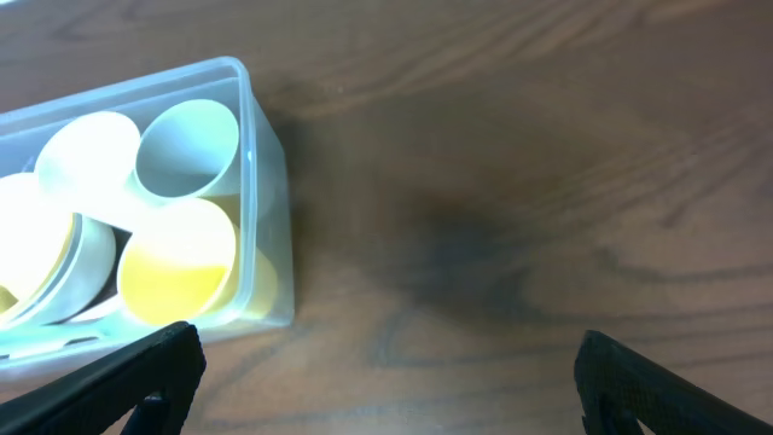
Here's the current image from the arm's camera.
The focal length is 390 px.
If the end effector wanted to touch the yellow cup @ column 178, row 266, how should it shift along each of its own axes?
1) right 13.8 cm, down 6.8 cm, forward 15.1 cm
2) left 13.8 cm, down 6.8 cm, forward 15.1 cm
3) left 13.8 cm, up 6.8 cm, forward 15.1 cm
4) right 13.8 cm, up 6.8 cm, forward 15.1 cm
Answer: 2)
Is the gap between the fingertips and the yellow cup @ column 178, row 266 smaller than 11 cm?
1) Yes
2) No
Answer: 2)
